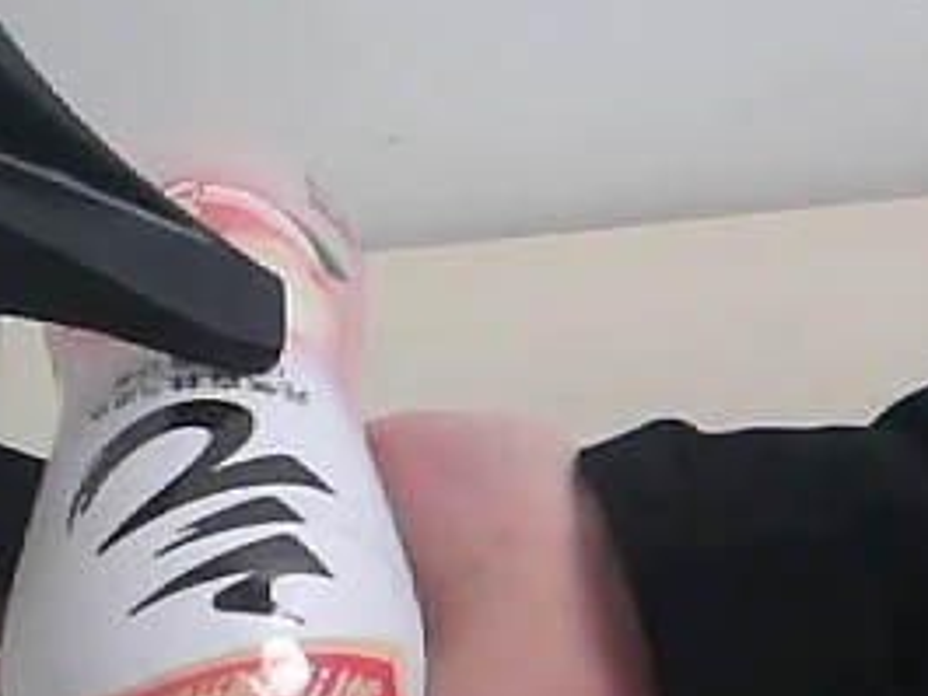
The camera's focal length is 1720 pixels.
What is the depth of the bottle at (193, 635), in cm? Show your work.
Real span ≈ 5.4 cm
Endpoints: (1, 667), (416, 598)
Apparent span = √((416 - 1)² + (667 - 598)²) = 421 px
Distance from the camera = focal length × real span / apparent span = 1720 × 5.4 / 421 = 22.1 cm
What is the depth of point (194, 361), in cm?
25.1
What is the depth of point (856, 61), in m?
0.656
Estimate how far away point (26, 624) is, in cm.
22.7
